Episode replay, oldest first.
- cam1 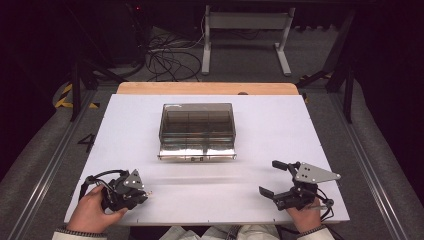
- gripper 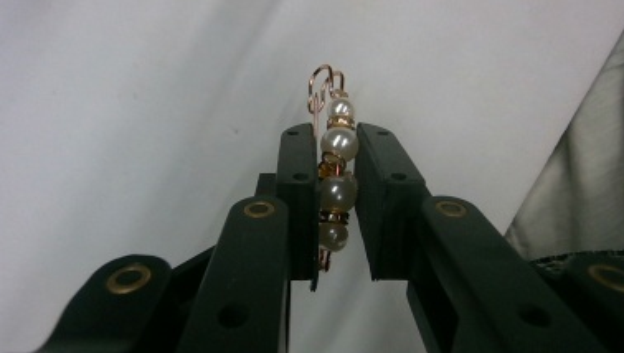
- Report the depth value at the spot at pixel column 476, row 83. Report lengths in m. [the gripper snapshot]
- 0.124 m
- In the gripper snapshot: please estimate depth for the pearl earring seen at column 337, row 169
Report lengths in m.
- 0.097 m
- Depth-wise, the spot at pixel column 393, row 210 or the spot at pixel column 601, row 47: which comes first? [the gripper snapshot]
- The spot at pixel column 393, row 210
